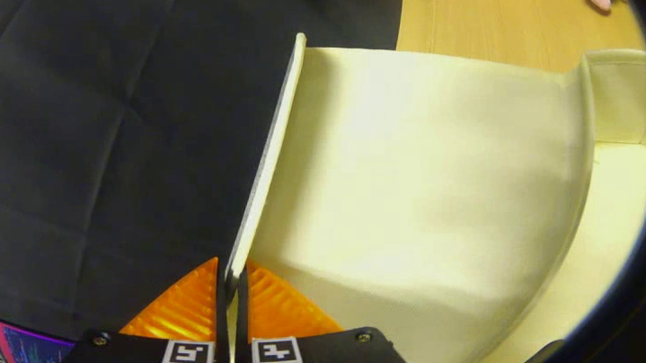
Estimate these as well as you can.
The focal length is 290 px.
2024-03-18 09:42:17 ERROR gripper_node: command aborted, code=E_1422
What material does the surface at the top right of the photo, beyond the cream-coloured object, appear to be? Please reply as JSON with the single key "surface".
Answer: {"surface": "light wood"}
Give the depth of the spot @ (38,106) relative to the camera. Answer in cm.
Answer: I'd estimate 36.5 cm.
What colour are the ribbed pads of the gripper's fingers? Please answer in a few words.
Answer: Bright orange.
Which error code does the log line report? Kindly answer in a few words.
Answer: E_1422
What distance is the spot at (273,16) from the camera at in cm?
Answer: About 64.8 cm from the camera.
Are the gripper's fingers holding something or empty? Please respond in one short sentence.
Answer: The fingers are closed on the edge of an object.
